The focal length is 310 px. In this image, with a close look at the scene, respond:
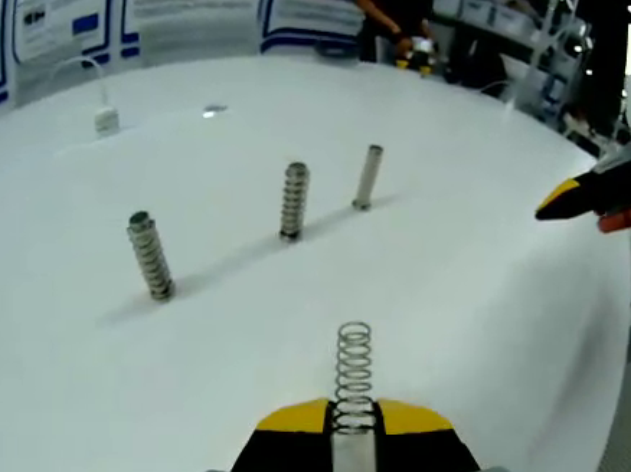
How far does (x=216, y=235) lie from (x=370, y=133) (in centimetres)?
29.8

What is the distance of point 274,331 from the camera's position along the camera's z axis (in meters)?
0.161

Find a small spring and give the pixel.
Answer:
[353, 366]

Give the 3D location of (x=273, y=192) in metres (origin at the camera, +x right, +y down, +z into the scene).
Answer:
(-0.038, -0.039, 0.266)

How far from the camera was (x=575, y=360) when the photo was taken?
0.157 m

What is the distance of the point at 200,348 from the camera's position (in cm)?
14.6

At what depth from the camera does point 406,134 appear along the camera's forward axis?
447 millimetres

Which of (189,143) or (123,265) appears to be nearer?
(123,265)

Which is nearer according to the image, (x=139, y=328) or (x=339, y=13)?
(x=139, y=328)

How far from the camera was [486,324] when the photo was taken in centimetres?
18.0

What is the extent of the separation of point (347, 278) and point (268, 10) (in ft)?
7.508

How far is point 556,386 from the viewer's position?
5.55 inches

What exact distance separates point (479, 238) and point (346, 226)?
13.0 centimetres

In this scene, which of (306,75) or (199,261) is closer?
(199,261)

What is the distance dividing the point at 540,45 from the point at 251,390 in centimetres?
240.2

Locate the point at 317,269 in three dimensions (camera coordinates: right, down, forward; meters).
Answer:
(0.001, 0.022, 0.201)

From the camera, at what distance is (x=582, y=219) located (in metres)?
0.361

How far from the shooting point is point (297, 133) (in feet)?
1.244
